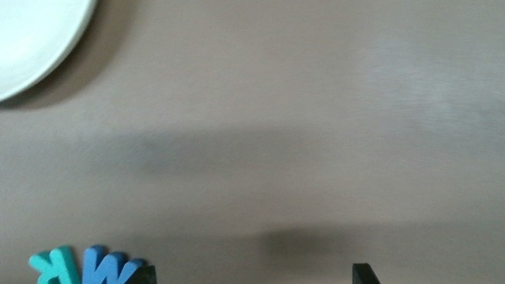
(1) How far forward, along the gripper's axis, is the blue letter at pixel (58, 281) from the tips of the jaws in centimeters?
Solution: 6.9
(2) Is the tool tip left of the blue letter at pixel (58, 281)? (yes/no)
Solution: no
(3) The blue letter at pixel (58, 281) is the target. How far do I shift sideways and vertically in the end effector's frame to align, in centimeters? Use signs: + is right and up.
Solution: (-14.6, -4.5)
